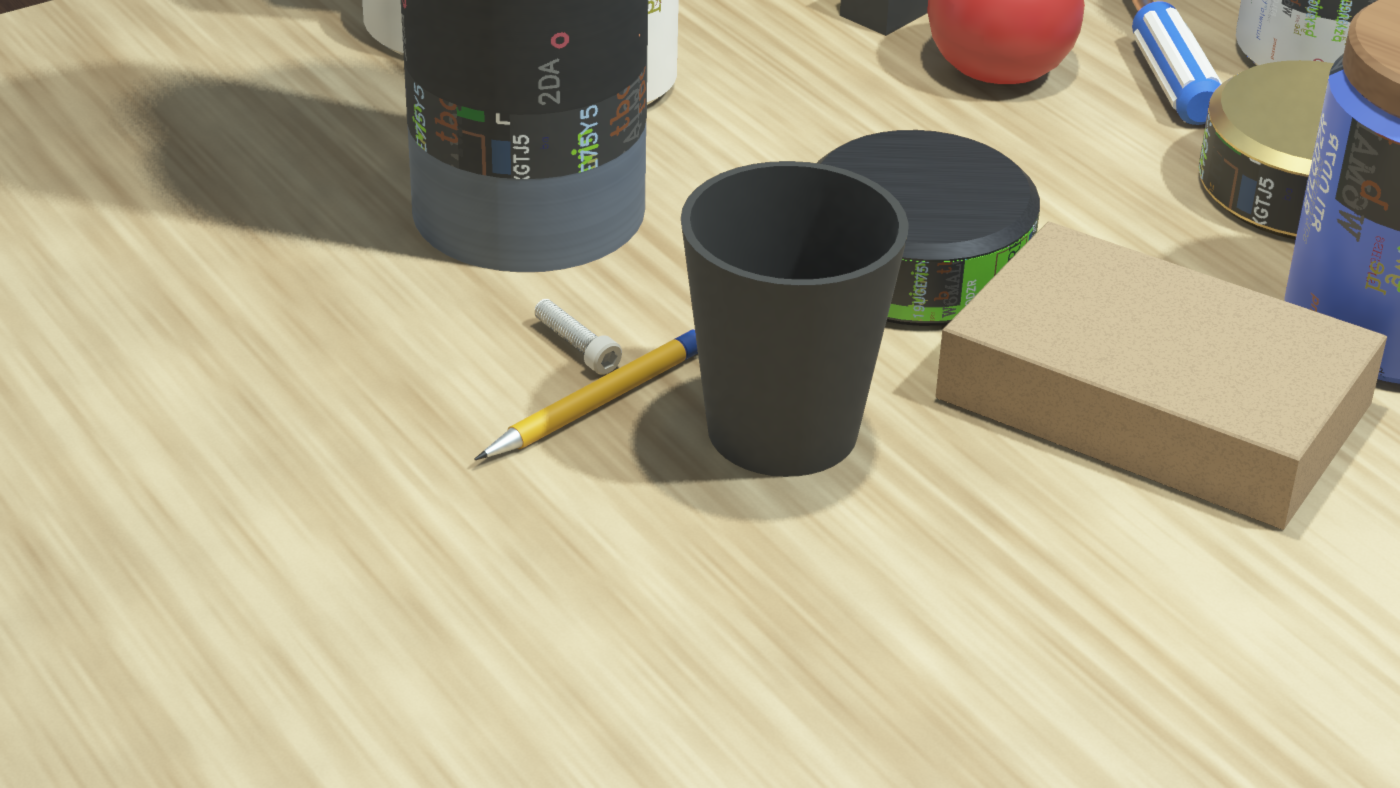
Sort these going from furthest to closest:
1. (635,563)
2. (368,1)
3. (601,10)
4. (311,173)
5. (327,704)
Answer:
(368,1)
(311,173)
(601,10)
(635,563)
(327,704)

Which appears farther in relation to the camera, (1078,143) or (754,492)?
(1078,143)

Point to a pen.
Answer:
(594, 395)

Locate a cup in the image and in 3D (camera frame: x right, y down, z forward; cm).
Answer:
[789,332], at (2.8, -1.9, 76.5)

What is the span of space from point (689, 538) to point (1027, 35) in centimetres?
30.5

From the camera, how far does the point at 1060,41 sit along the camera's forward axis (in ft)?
3.255

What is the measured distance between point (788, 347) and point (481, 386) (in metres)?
0.128

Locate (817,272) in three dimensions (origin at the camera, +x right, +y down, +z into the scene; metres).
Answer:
(0.039, -0.040, 0.823)

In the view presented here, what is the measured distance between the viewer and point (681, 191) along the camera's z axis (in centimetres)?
94.8

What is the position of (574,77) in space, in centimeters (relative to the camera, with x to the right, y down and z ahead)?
(-4.3, -11.0, 85.8)

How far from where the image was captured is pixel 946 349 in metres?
0.831

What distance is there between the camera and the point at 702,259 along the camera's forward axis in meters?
0.764

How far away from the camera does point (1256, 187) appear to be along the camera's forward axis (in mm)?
924

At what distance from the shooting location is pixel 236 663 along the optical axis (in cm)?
73.3

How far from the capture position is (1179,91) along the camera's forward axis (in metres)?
0.988

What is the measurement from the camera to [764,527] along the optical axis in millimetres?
789

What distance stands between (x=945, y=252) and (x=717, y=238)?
9.5 centimetres

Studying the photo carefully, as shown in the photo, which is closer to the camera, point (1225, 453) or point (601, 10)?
point (1225, 453)

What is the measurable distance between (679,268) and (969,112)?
165mm
